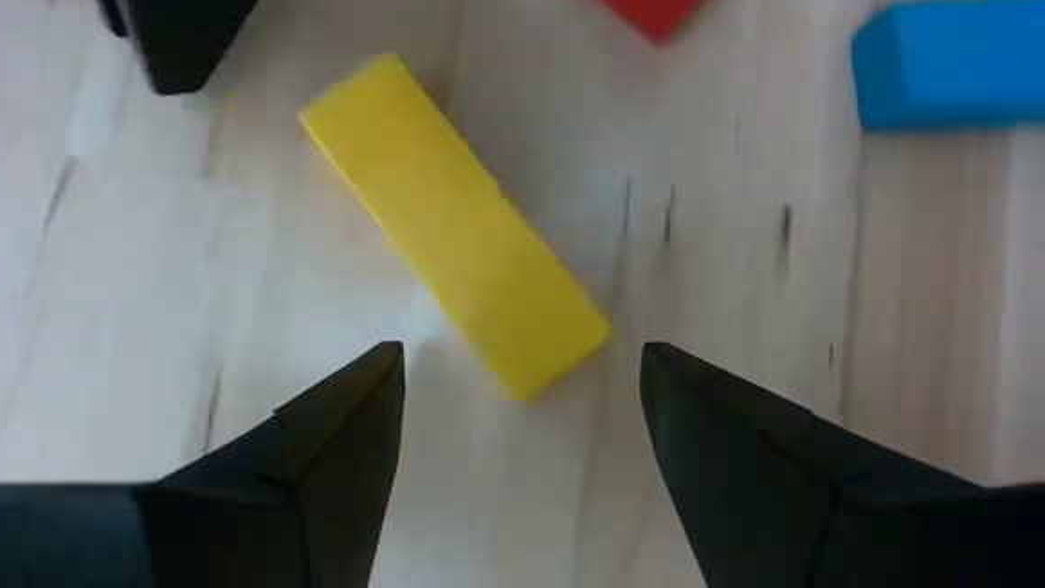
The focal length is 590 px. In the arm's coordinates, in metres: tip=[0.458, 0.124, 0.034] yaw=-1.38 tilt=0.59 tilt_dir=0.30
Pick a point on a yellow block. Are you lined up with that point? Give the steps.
Yellow block: at (449, 237)
Going straight down, the gripper lands at: (527, 373)
Error right in the image ≈ -0.015 m
Error up in the image ≈ 0.026 m
Image right, in the arm's axes = (cos(yaw), sin(yaw)) = (cos(-1.38), sin(-1.38)) = (0.190, -0.982)
Image up, in the arm's axes = (-sin(yaw), cos(yaw)) = (0.982, 0.190)
Move = error right × image right + error up × image up = -0.015 × (0.190, -0.982) + 0.026 × (0.982, 0.190) = (0.023, 0.020) m
Target = tip + move = (0.458, 0.124) + (0.023, 0.020) = (0.481, 0.144) m
Length of the move = √(0.023² + 0.020²) = 0.030 m
Lined up (within 0.02 m)? 0.030 ≥ 0.02, so no
